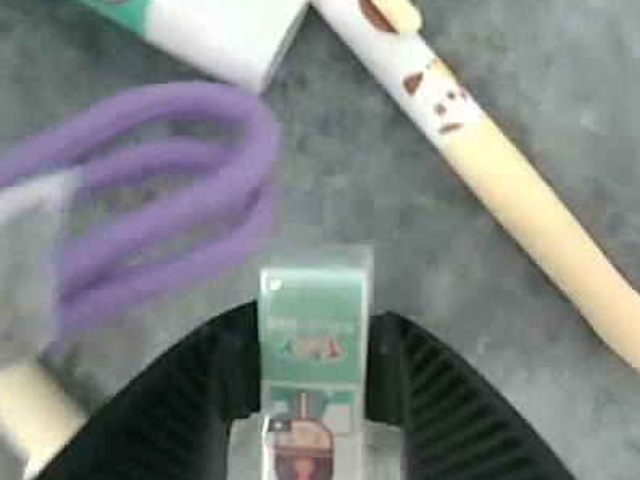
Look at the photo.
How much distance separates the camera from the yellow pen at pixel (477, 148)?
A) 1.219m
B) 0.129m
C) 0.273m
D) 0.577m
B
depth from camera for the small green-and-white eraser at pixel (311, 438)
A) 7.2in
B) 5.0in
B
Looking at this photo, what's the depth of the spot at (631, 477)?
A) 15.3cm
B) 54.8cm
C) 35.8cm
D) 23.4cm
A
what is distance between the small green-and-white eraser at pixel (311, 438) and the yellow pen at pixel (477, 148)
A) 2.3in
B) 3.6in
A
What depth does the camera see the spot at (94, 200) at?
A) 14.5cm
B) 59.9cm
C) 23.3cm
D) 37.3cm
A
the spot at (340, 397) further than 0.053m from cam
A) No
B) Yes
B
